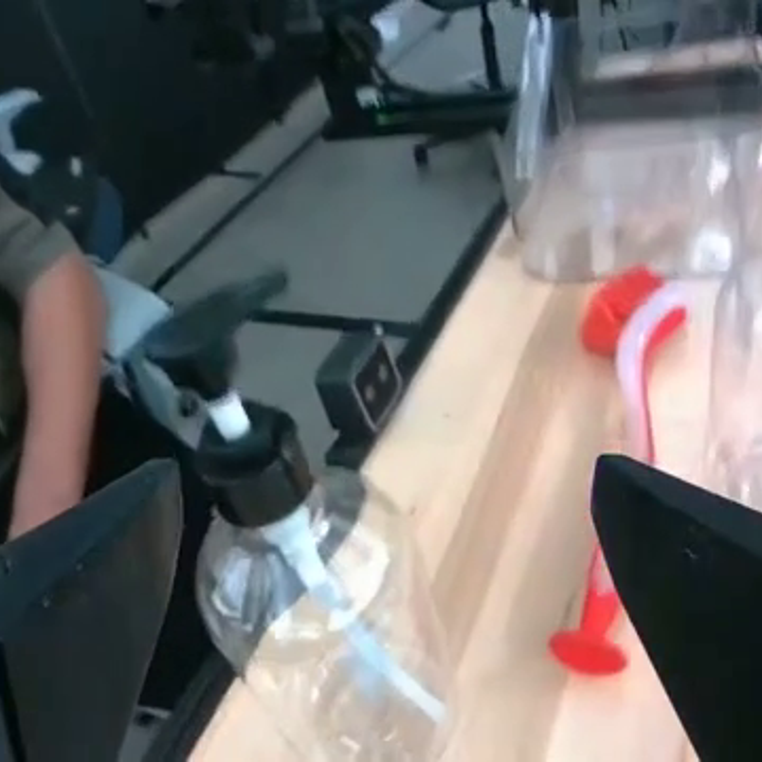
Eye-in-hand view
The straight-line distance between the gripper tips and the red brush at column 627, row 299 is 34.7 cm.
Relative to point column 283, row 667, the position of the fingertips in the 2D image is higher.
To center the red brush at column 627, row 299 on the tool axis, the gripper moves 16.1 cm to the right and 4.5 cm down.
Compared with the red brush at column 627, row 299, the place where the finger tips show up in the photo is lower.
